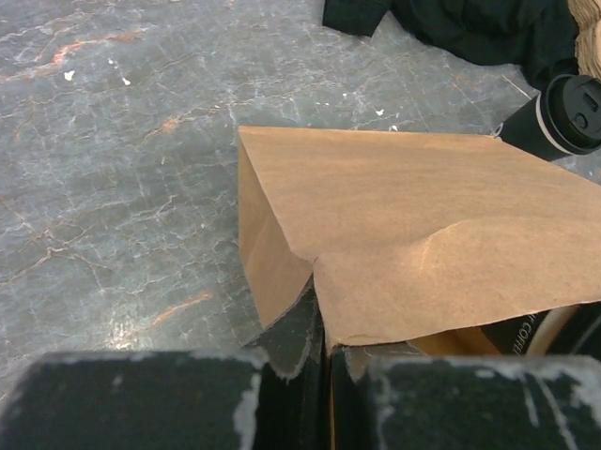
1. Does pixel x=482, y=53 sit beyond the 120 centimeters mark from the camera?
Nope.
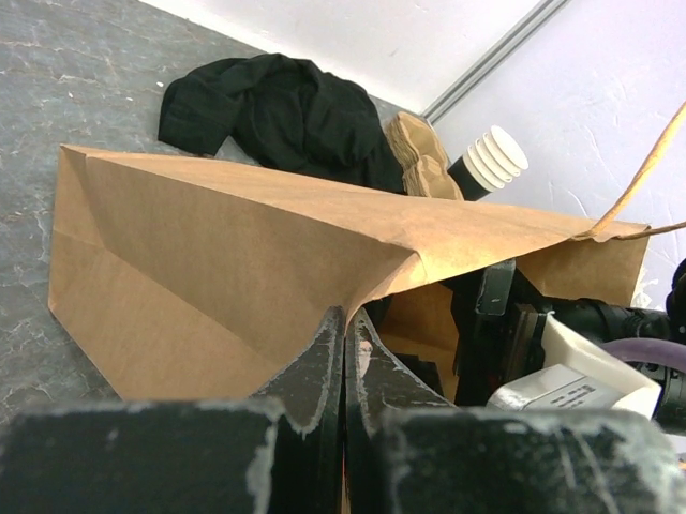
2. Does pixel x=466, y=33 sit beyond the 40 centimeters mark from the camera?
Yep.
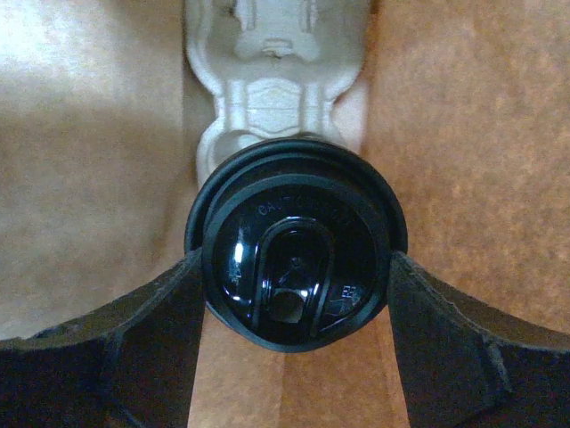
3. Does pixel x=266, y=294 sit beyond the 10 centimeters mark from the camera?
Yep.
